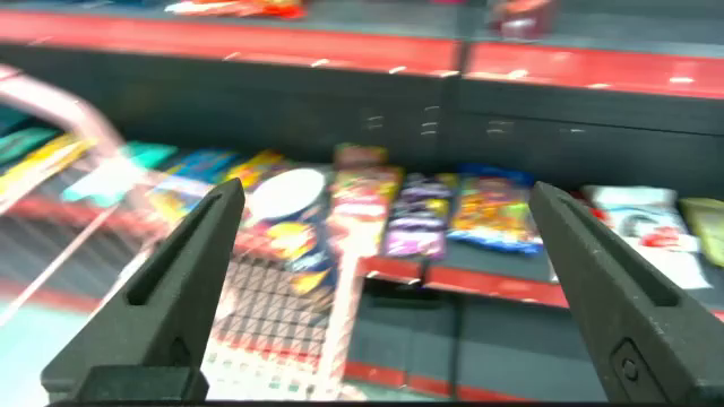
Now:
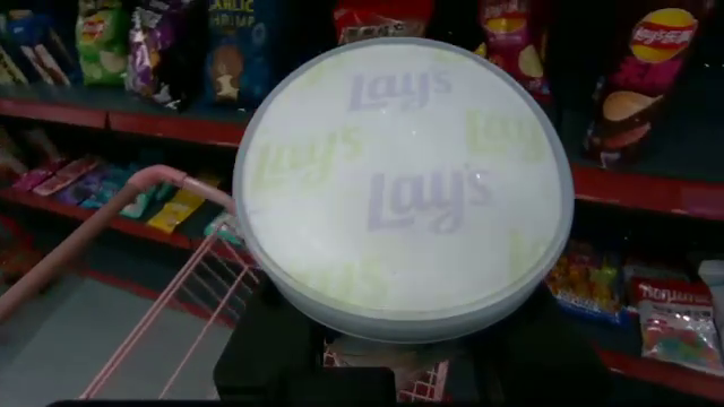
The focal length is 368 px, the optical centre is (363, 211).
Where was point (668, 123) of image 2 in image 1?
[563, 17]
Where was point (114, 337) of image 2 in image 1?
out of view
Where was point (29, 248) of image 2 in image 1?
out of view
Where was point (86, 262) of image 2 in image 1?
out of view
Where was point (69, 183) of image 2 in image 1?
out of view
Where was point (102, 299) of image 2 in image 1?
out of view
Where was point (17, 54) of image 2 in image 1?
out of view
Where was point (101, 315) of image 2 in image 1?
out of view
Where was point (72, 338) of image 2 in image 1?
out of view
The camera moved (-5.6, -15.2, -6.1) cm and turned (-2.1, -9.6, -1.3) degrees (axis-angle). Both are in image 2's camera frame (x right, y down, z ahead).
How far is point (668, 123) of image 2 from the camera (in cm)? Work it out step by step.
Match in image 1: (563, 17)
Lens distortion: small
Without the rotation = (563, 17) rotated by (2.1, 9.6, 1.3) degrees = (663, -19)
Parallax in y = -19 - 123 = -142 px
Pixels from centre = -19 - 211 = -230 px
Depth = (focal length * move down - pixels from centre * move ahead) / parallax = (368 * (-15.2) - (-230) * (-6.1)) / (-142) = (-5593.6 - 1403) / (-142) = -6996.6 / (-142) = 49.3 cm
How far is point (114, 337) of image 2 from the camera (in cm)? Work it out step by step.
Match in image 1: out of view, so can't triangulate
Depth by eye: about 142.8 cm
